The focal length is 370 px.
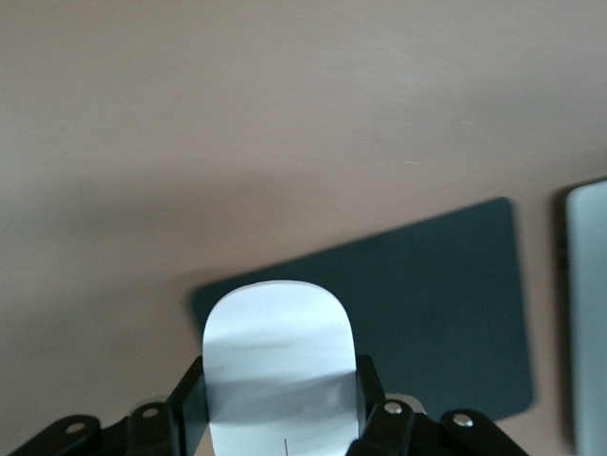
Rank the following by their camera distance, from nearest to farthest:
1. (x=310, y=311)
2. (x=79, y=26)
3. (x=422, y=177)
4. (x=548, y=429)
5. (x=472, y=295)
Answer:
(x=310, y=311) → (x=79, y=26) → (x=422, y=177) → (x=472, y=295) → (x=548, y=429)

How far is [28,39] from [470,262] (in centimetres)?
26.6

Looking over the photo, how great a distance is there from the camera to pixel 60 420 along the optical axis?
106 millimetres

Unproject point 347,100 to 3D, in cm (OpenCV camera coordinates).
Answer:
(2.4, -6.9, 20.2)

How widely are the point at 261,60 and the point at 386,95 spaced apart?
7.0 cm

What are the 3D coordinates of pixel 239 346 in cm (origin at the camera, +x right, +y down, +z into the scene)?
(-2.4, 4.5, 14.0)

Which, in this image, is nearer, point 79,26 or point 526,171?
point 79,26

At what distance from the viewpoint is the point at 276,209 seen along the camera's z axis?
210 millimetres

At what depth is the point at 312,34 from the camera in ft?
0.630

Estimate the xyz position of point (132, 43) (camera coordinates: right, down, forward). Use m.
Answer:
(-0.083, -0.090, 0.182)

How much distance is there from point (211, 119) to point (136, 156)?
0.143ft

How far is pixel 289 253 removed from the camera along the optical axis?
216 millimetres

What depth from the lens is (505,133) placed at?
218mm

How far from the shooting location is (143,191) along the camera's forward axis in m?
0.198

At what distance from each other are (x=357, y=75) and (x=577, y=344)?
24.2cm

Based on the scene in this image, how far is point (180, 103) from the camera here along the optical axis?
0.627ft

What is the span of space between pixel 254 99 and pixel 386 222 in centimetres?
10.2

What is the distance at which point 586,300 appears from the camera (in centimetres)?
25.0

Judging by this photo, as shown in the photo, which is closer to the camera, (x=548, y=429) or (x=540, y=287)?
(x=540, y=287)

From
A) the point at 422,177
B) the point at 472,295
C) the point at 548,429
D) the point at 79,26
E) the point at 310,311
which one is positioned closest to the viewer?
the point at 310,311

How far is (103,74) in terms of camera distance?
0.601 ft

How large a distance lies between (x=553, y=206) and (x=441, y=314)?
0.324 ft

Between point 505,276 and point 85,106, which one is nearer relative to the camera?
point 85,106
